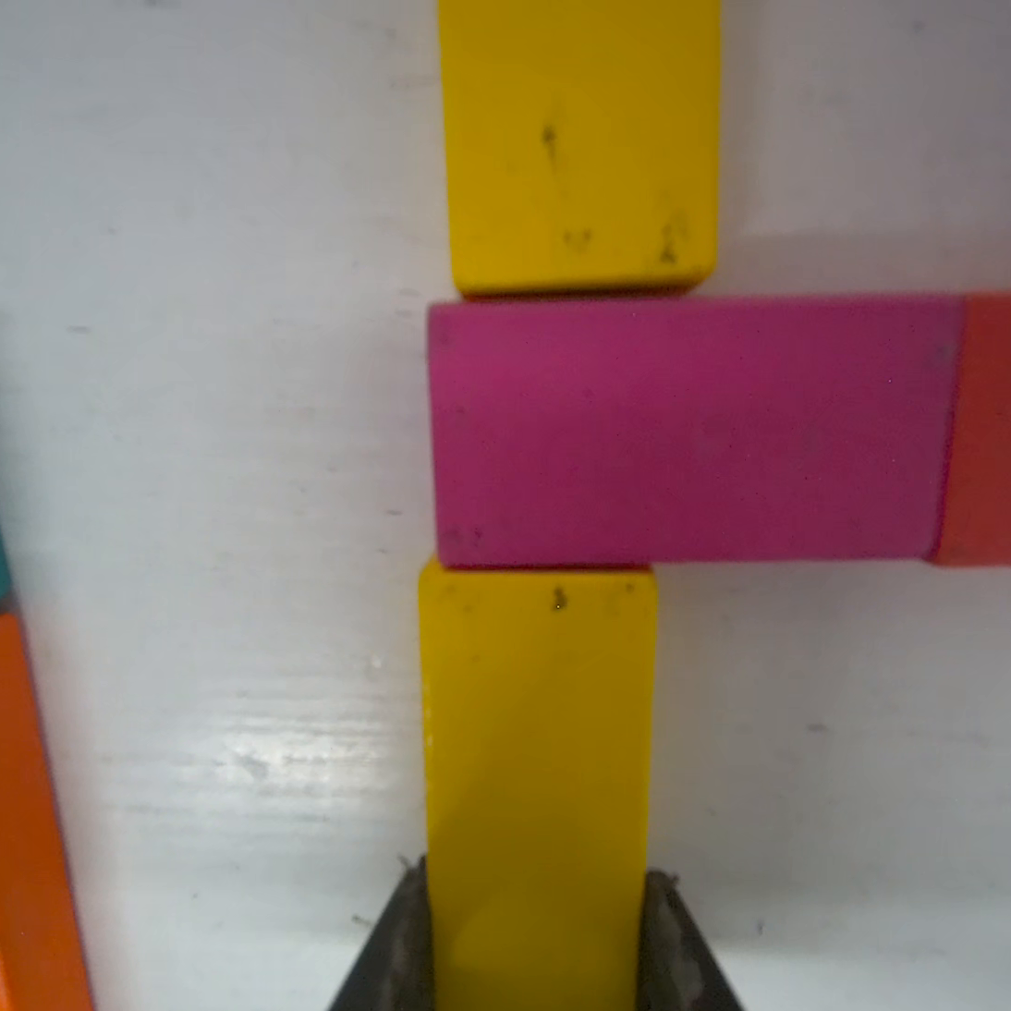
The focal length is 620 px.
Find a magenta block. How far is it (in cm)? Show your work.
Pixel: (642, 432)
Opposite edges: (433, 434), (948, 427)
Size in the image = √((948 - 433)² + (434 - 427)²) = 515 px
Actual size ≈ 6.0 cm
Distance from the camera = focal length × actual size / size in the image = 620 × 6.0 / 515 = 7.2 cm
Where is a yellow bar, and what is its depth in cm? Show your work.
Pixel: (537, 643)
Opposite edges: (428, 834), (645, 834)
Size in the image = 645 - 428 = 217 px
Actual size ≈ 2.9 cm
Distance from the camera = focal length × actual size / size in the image = 620 × 2.9 / 217 = 8.3 cm
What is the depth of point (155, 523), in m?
0.091
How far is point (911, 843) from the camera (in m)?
0.100
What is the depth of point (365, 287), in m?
0.084
